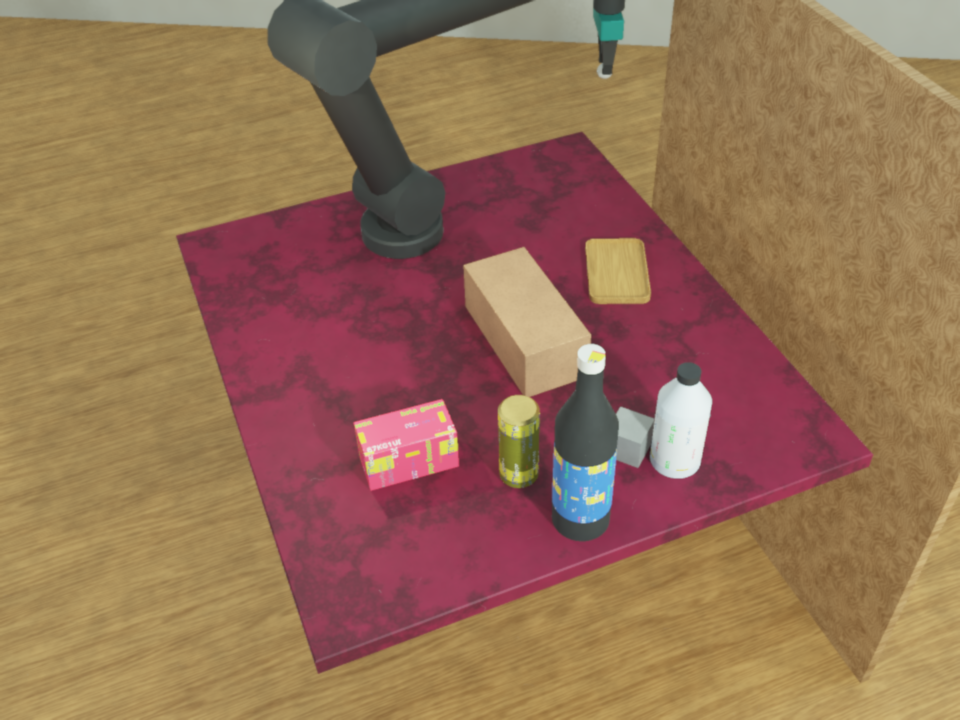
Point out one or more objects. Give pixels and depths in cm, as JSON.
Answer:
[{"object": "box", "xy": [525, 320], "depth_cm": 149.6}, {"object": "bottle", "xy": [680, 423], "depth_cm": 131.6}]

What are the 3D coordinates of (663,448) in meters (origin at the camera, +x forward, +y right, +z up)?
(1.364, 0.243, -0.117)

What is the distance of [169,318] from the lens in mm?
2800

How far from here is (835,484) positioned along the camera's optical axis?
1.867 meters

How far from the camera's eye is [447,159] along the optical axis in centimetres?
330.7

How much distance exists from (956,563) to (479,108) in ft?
6.959

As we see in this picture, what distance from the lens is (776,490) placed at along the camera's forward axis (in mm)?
1375

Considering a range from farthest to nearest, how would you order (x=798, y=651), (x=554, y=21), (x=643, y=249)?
(x=554, y=21) > (x=798, y=651) > (x=643, y=249)

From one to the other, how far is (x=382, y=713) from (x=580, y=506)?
0.915m

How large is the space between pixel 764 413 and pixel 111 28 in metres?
3.433

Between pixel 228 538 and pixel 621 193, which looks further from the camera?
pixel 228 538

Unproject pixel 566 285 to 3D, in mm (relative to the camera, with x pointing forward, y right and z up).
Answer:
(1682, 142, 122)

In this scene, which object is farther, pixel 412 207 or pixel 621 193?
pixel 621 193

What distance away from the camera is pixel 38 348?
8.958 ft

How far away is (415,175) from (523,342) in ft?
1.242

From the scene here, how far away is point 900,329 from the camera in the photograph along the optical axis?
5.150 feet

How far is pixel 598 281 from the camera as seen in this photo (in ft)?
5.519

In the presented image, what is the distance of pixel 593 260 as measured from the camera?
1.721 m
